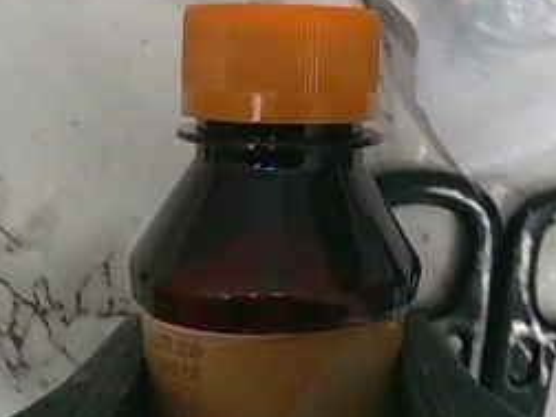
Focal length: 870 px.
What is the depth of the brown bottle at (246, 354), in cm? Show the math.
Real span ≈ 3.4 cm
Edge pixels: (146, 354), (396, 354)
Apparent span = 396 − 146 = 250 px
Depth = focal length × real span / apparent span = 870 × 3.4 / 250 = 11.8 cm
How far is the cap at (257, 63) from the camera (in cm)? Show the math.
Real span ≈ 2.6 cm
Edge pixels: (184, 63), (378, 63)
Apparent span = 378 − 184 = 194 px
Depth = focal length × real span / apparent span = 870 × 2.6 / 194 = 11.7 cm
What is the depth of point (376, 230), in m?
0.119
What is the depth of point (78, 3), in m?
0.150
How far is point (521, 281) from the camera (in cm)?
16.0
